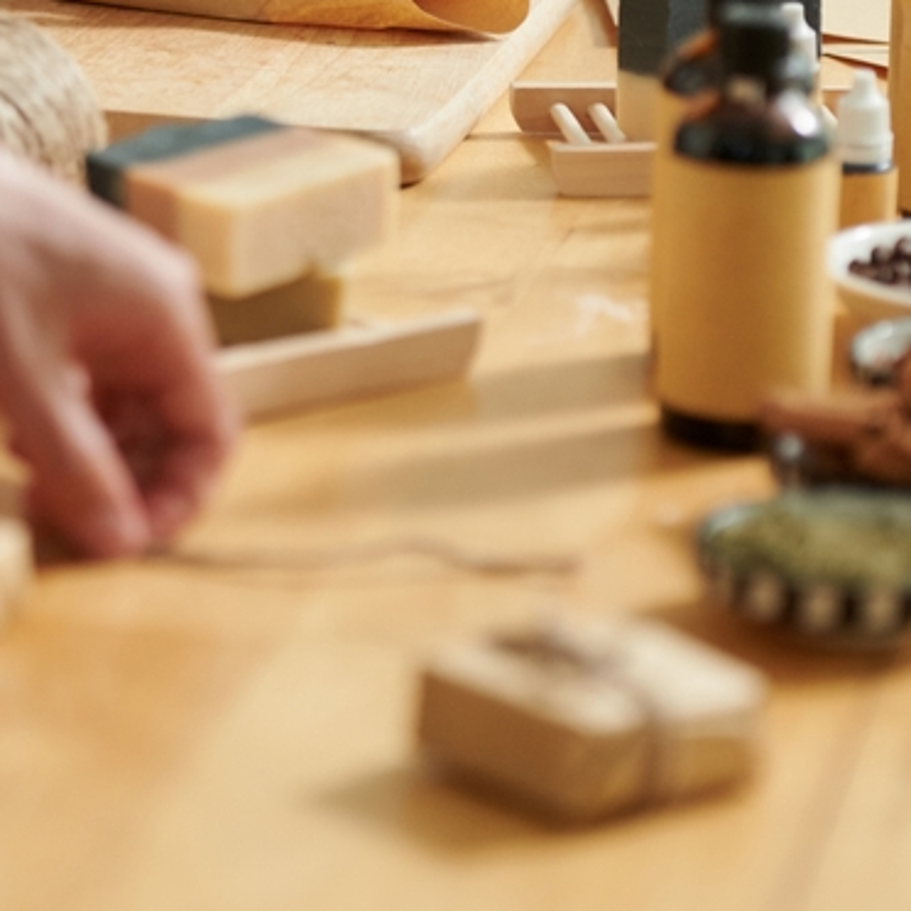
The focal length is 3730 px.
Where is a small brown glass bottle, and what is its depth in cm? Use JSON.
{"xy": [743, 241], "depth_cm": 98.6}
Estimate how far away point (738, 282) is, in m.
0.989
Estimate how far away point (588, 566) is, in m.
0.931
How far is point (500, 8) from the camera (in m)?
1.397
